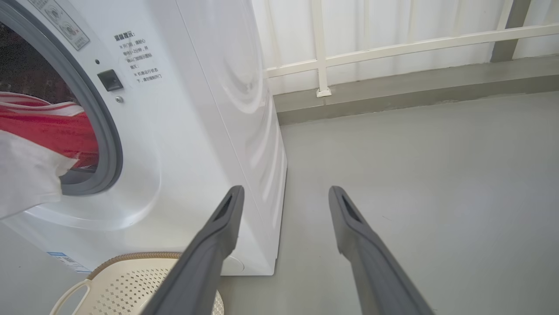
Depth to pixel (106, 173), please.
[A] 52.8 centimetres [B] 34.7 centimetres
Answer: [B] 34.7 centimetres
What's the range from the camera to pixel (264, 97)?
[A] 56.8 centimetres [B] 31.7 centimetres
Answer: [A] 56.8 centimetres
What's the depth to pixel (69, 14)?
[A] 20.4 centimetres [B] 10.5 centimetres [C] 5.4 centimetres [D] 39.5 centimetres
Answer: [A] 20.4 centimetres
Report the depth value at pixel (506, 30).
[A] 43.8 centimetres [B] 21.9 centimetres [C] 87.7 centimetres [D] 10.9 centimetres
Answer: [C] 87.7 centimetres
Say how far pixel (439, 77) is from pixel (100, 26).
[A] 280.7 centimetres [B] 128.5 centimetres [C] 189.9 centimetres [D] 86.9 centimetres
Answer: [B] 128.5 centimetres
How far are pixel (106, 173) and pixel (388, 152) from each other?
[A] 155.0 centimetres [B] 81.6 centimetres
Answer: [B] 81.6 centimetres
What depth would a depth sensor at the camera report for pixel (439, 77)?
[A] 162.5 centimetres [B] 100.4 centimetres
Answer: [B] 100.4 centimetres
